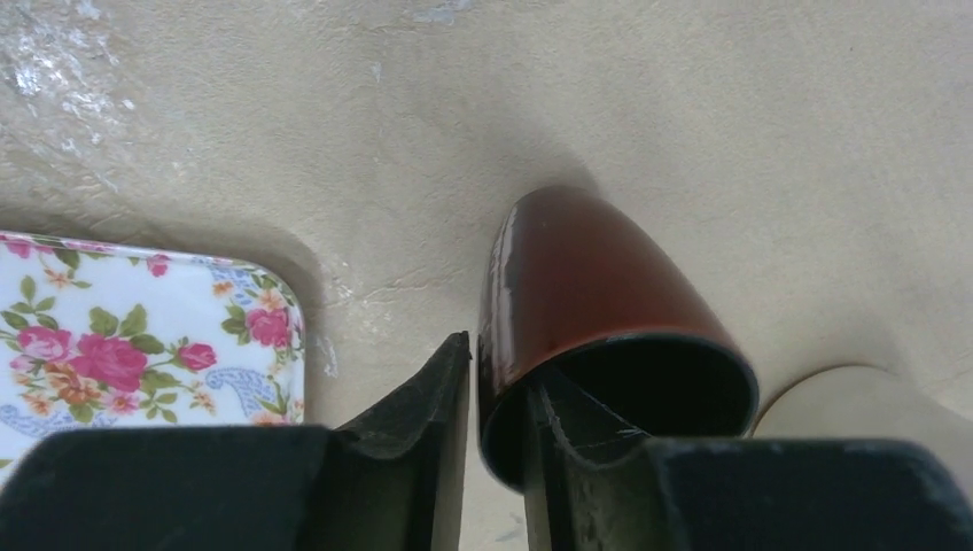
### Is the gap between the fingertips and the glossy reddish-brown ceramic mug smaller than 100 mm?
Yes.

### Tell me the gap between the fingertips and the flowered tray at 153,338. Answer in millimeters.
130 mm.

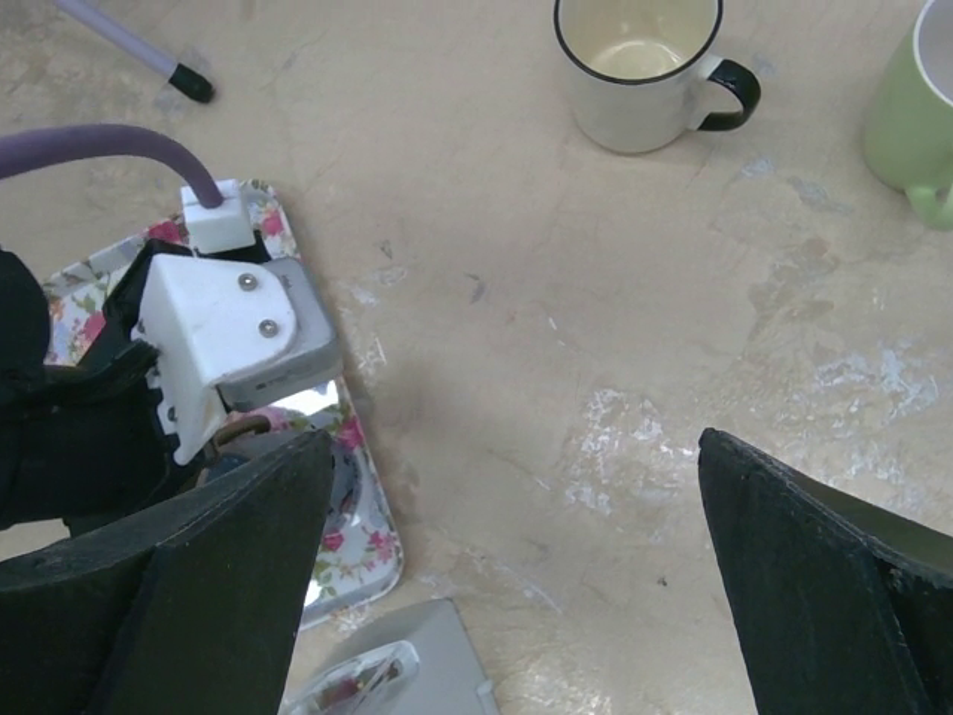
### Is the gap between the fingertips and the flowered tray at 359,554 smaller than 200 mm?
No.

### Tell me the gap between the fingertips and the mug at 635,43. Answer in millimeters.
382 mm.

